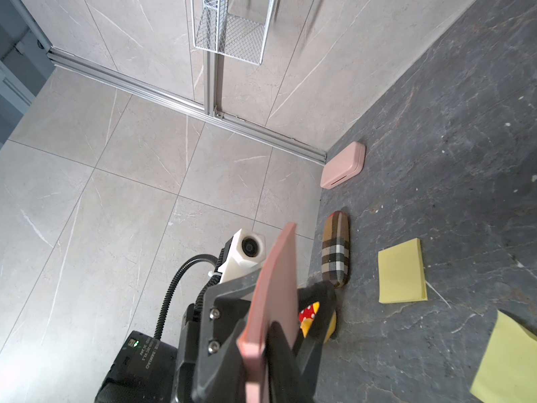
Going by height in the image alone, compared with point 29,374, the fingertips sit higher.
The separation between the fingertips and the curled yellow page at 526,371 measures 249 millimetres.
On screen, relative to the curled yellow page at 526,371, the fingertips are higher.
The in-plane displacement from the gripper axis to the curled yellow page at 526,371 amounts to 218 millimetres to the right and 111 millimetres down.
